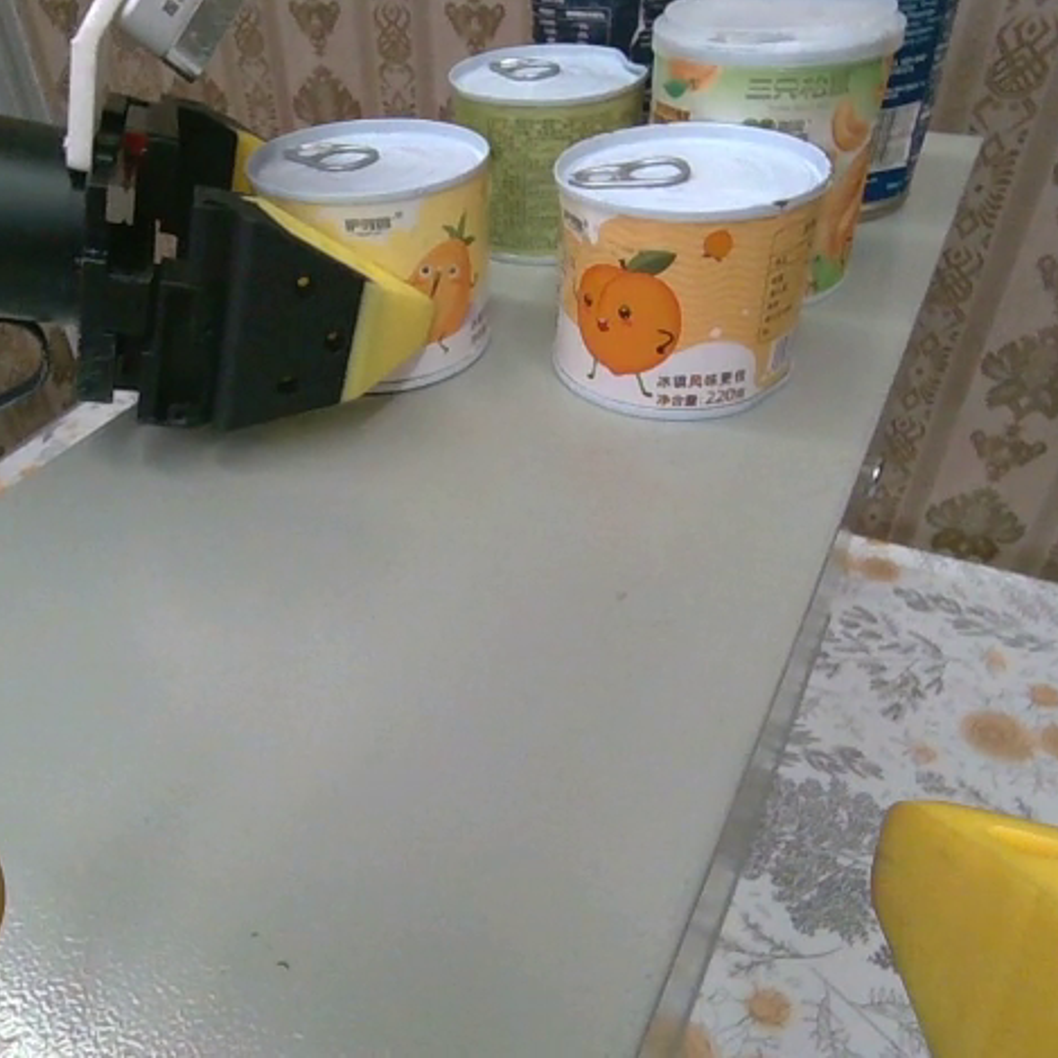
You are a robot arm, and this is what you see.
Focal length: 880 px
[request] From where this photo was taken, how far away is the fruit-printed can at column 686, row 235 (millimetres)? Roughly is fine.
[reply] 221
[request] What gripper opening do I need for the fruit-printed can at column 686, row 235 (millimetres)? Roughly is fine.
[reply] 66
